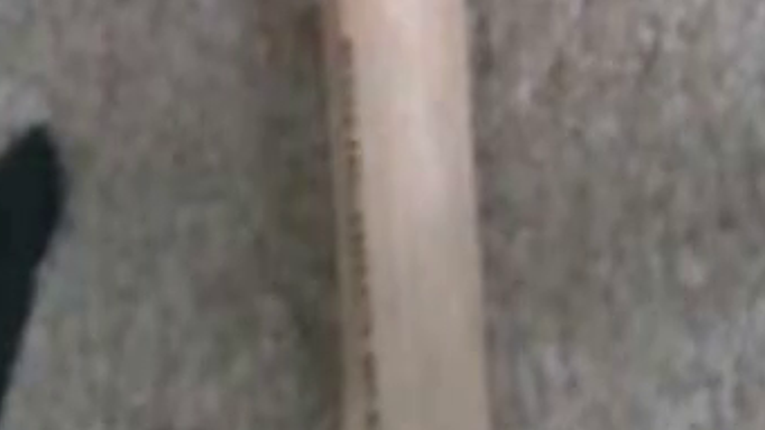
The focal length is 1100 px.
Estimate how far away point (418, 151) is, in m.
0.111
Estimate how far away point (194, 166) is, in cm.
11.9
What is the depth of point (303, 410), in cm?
12.2
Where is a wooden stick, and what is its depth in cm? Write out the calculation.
Position in the image: (395, 169)
Opposite edges: (334, 144), (471, 136)
Size in pixels = sqrt((471 - 334)^2 + (144 - 136)^2) = 137 px
Physical size ≈ 1.4 cm
Depth = focal length * physical size / size in pixels = 1100 * 1.4 / 137 = 11.2 cm
